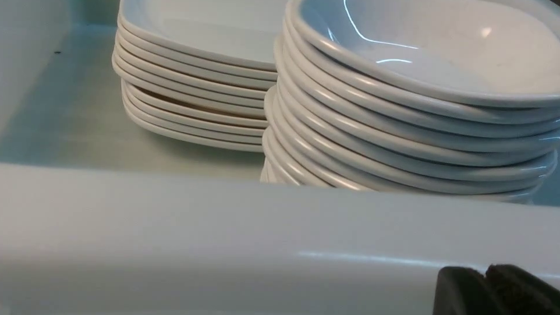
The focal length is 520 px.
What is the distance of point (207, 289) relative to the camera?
0.386 feet

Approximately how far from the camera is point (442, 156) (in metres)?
0.196

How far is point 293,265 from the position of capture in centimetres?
11.8

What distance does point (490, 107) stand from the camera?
0.623 feet

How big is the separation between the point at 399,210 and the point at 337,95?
7.6 cm

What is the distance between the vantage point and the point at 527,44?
0.840 ft

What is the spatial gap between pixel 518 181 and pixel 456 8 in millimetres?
108

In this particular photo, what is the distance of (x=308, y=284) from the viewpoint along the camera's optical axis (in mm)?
119

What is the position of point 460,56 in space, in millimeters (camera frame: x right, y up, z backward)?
(92, 51, -271)

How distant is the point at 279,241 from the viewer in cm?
12.1

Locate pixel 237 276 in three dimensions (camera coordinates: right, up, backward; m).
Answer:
(-0.010, -0.027, -0.117)

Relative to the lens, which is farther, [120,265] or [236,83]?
[236,83]

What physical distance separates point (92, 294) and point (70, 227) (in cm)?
1.6

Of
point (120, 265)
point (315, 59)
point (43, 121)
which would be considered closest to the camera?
point (120, 265)

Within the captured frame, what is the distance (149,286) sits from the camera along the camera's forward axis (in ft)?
0.382

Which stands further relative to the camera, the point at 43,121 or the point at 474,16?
the point at 43,121

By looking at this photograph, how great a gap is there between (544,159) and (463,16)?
0.096 meters

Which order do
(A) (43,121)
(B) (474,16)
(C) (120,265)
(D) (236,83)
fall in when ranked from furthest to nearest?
(A) (43,121)
(D) (236,83)
(B) (474,16)
(C) (120,265)

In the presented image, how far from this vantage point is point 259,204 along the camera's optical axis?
0.130 meters

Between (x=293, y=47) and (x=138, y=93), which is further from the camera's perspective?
(x=138, y=93)

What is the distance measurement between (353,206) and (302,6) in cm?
13.0

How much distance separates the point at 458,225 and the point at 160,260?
0.243 ft

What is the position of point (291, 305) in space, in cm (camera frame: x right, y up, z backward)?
(0.3, -3.4, -12.2)
